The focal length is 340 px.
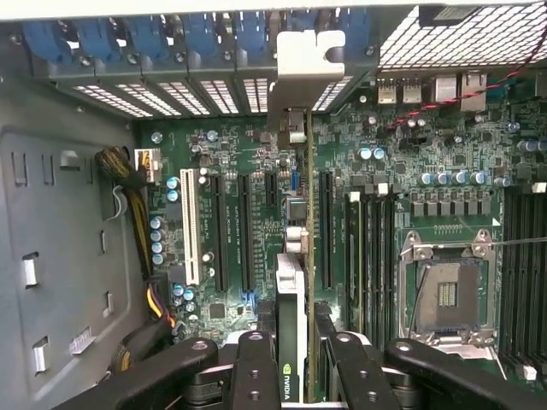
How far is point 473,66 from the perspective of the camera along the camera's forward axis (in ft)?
0.70

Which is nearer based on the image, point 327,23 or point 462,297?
point 327,23

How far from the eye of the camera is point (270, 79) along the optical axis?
0.533 feet

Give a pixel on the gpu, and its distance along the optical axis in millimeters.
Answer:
(294, 281), 140 millimeters

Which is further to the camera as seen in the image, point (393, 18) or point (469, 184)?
point (469, 184)

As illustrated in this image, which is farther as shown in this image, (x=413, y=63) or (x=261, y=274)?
(x=261, y=274)

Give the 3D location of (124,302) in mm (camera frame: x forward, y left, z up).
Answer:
(232, 103, -65)

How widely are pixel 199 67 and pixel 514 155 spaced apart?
0.25m

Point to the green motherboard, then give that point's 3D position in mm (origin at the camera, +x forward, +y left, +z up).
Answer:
(256,154), at (257, 12, 42)

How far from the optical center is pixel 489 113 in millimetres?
255

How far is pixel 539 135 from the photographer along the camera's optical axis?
0.26 m

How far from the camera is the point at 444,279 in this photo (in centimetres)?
26.4

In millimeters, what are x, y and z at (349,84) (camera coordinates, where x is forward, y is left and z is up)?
(176, -40, 65)

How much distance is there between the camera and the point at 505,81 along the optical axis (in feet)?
0.79

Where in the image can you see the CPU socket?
[445, 289]

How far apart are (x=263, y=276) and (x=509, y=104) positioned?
23.1 centimetres

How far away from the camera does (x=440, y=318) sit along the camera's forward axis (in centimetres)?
26.6

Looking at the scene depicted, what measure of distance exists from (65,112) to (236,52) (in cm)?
9.6

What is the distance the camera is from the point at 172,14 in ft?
0.35

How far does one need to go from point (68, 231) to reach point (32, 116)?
0.06 meters
